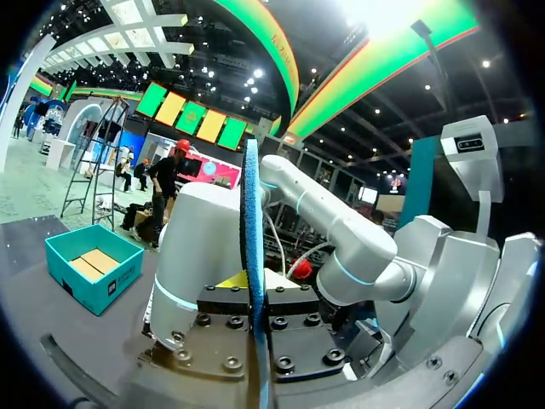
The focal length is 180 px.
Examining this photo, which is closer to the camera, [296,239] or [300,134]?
[296,239]

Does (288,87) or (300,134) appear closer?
(288,87)

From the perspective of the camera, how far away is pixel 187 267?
5.47 inches

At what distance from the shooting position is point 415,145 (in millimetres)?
1805

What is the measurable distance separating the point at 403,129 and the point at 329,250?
17.301 ft

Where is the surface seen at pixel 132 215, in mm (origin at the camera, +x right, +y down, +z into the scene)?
(-2238, 192, 2417)

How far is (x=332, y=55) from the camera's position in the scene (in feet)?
10.797

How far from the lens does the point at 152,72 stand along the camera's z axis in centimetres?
501.1

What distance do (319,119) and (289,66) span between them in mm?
2057

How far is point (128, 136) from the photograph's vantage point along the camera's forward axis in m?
5.299

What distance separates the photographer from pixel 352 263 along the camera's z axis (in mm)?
303

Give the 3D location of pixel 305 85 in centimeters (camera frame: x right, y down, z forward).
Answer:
(124.9, -375.8, 476.4)

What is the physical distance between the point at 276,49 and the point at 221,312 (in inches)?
181.90

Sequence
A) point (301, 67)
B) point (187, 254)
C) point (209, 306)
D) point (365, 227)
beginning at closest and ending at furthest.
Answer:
point (209, 306), point (187, 254), point (365, 227), point (301, 67)

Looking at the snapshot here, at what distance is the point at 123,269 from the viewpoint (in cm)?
46.1

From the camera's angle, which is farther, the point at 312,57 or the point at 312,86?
the point at 312,86

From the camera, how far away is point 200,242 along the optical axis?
144mm

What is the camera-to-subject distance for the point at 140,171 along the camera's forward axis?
481.1 centimetres

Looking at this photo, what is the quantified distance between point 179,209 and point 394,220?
7.531m

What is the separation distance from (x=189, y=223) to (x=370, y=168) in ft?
27.633

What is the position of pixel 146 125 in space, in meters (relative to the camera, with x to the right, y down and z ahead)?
(-5.037, -3.297, 5.887)

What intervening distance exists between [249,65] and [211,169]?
156.48 inches

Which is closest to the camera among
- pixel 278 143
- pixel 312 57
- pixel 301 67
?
pixel 278 143
